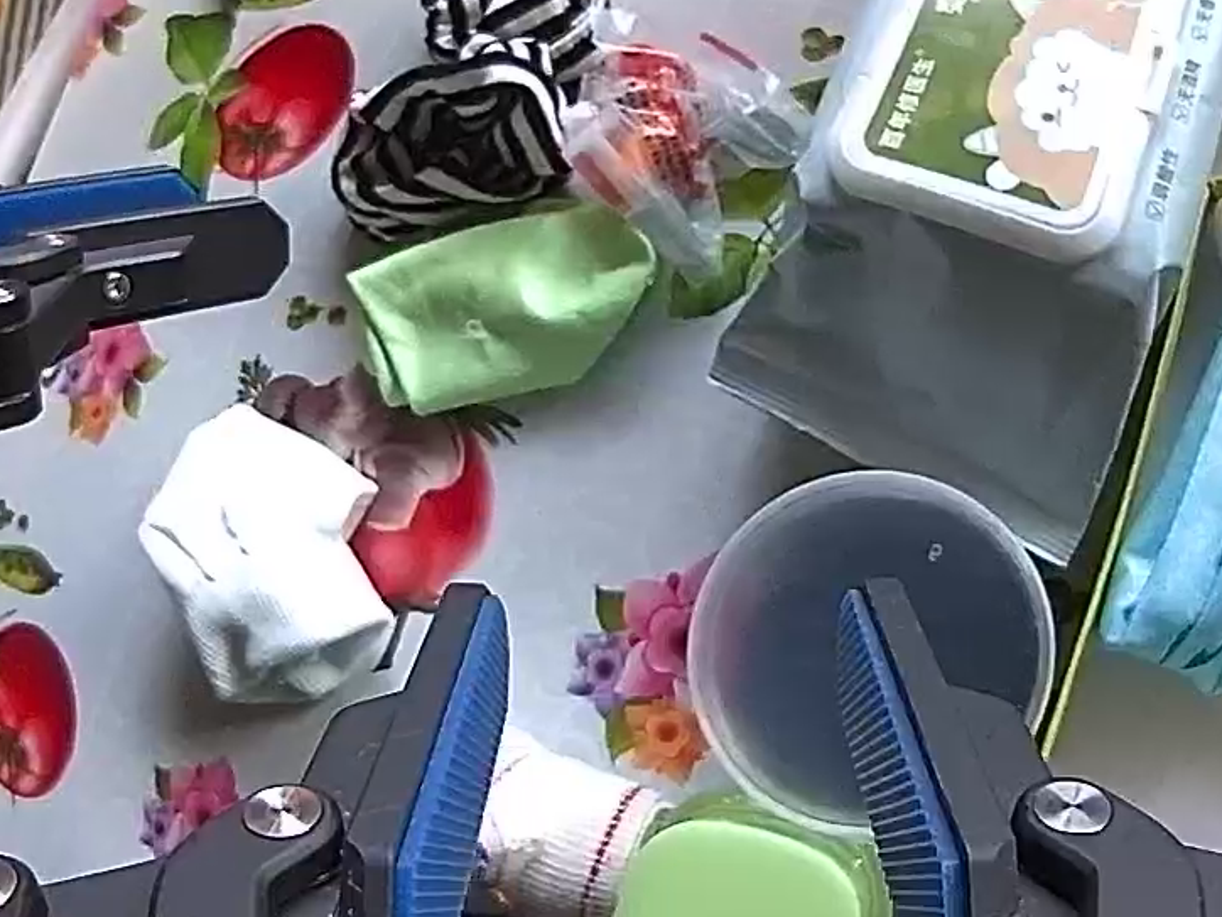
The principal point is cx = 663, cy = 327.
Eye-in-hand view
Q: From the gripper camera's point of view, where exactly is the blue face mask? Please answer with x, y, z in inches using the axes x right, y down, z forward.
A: (4.5, 1.7, 7.5)
